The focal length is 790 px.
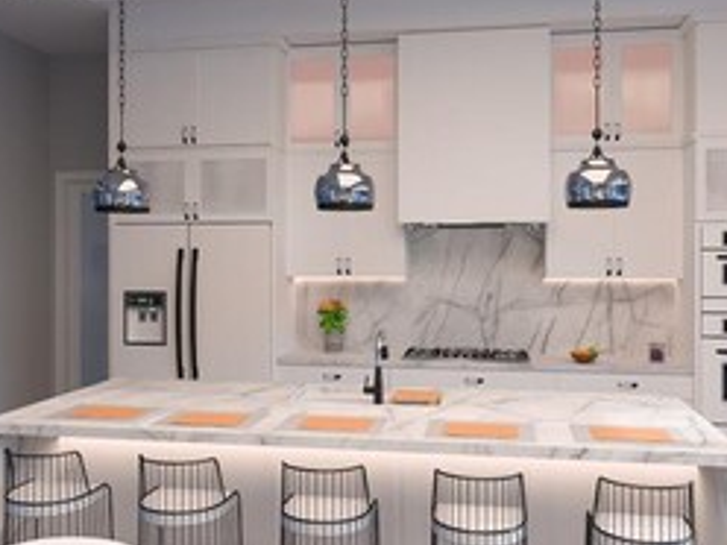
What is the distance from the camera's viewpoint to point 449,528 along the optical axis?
292cm

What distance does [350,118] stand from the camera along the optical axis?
5604 millimetres

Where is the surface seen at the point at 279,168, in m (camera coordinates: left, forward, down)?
(0.59, 5.54, -0.74)

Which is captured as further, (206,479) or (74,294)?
(74,294)

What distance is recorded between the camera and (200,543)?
375 cm

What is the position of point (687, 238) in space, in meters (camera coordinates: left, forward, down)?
(-2.09, 5.12, -0.22)

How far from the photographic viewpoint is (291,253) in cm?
561

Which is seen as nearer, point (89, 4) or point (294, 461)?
point (294, 461)

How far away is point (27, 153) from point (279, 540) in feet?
14.3

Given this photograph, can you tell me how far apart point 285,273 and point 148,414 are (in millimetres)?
2317

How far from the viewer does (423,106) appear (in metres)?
5.31

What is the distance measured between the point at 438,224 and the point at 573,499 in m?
2.47

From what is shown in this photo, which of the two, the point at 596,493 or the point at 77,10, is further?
the point at 77,10

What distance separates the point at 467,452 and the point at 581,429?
512 millimetres

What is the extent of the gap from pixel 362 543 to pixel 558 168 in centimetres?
301

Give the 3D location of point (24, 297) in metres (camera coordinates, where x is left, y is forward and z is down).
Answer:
(2.80, 6.49, 0.20)

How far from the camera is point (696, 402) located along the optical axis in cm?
500

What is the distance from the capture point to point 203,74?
216 inches

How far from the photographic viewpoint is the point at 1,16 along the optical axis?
577 centimetres

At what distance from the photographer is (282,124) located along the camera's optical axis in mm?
5577

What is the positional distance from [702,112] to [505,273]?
1661 mm

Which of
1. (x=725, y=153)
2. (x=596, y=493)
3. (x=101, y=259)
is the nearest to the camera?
(x=596, y=493)

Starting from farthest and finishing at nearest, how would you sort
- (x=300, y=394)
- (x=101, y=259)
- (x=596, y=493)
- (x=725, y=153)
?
(x=101, y=259) > (x=725, y=153) > (x=300, y=394) > (x=596, y=493)
